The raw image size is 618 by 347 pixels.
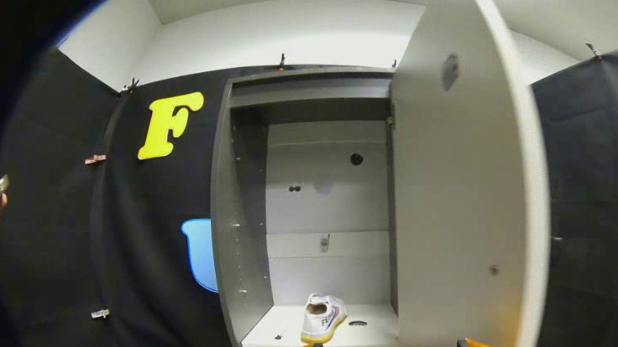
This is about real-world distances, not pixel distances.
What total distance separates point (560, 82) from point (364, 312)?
1.165 m

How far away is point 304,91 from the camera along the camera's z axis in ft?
1.857

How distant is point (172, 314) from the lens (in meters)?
0.785

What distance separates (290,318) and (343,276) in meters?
0.211

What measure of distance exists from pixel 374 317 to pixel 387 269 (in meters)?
0.179

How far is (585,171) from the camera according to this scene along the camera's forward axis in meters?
0.561

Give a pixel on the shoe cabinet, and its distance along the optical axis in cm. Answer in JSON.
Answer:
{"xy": [238, 235], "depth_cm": 56.9}

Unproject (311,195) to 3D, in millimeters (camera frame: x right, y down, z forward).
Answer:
(8, 71, 778)

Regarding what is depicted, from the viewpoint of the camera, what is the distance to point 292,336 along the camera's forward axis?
0.464 m

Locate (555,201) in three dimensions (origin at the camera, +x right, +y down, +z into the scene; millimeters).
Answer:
(863, 67, 691)

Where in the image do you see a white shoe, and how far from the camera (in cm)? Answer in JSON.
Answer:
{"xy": [322, 318], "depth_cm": 49.0}

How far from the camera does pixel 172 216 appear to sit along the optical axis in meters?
0.892

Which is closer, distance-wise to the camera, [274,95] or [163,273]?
[274,95]

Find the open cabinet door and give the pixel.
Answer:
[464,252]

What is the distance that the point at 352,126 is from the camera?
0.812 metres

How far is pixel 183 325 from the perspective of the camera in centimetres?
77.2

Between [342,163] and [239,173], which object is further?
[342,163]

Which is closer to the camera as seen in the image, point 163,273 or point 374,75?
point 374,75

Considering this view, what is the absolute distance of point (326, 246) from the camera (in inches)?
28.99

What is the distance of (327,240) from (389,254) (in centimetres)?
18.0
